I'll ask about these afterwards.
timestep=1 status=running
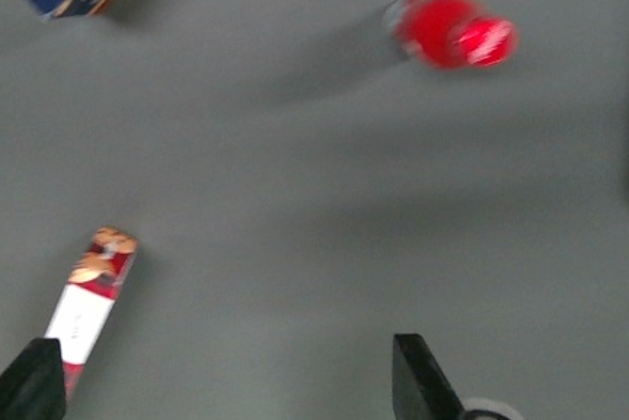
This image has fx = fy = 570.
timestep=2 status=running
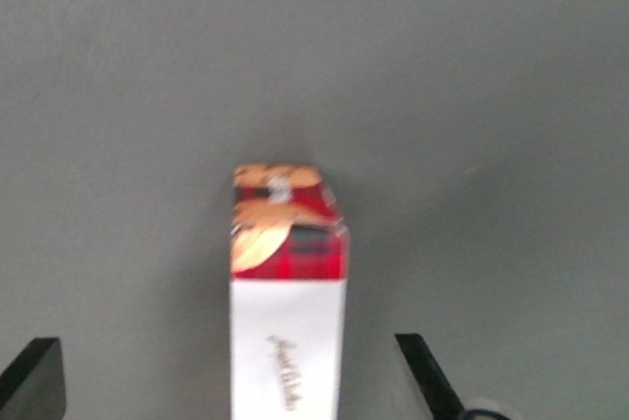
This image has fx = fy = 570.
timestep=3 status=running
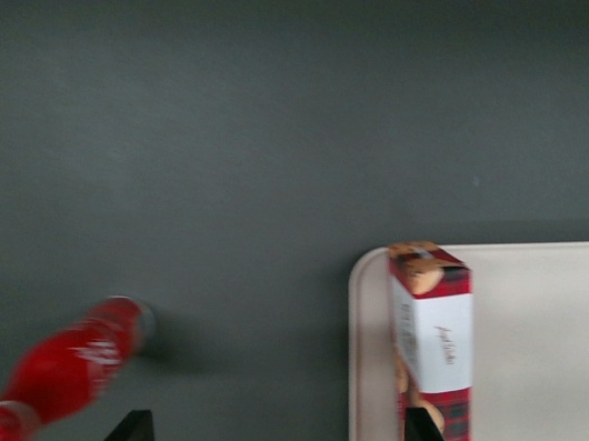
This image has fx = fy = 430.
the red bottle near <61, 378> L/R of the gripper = left
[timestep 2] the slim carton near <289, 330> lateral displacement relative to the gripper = right by 2.1 cm
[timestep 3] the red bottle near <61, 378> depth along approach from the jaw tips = 9.7 cm
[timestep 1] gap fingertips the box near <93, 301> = 36.8 cm
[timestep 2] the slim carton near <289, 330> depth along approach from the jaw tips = 4.4 cm
